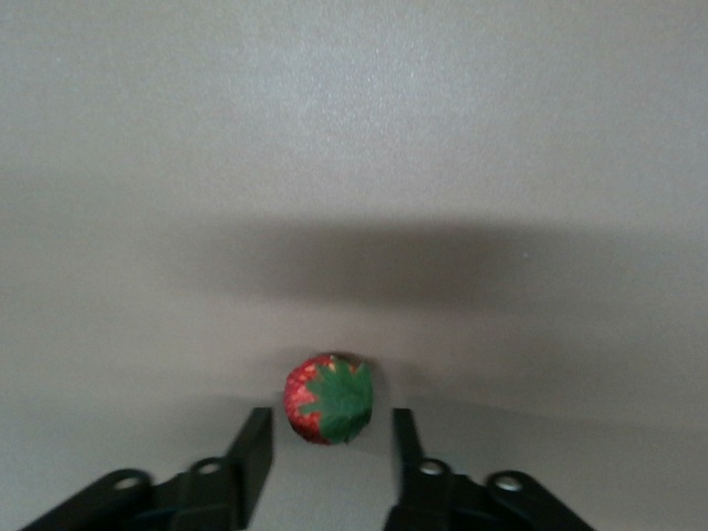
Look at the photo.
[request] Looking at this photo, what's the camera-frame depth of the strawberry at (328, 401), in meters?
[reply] About 0.147 m.
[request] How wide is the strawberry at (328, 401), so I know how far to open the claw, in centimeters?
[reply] About 3.1 cm.
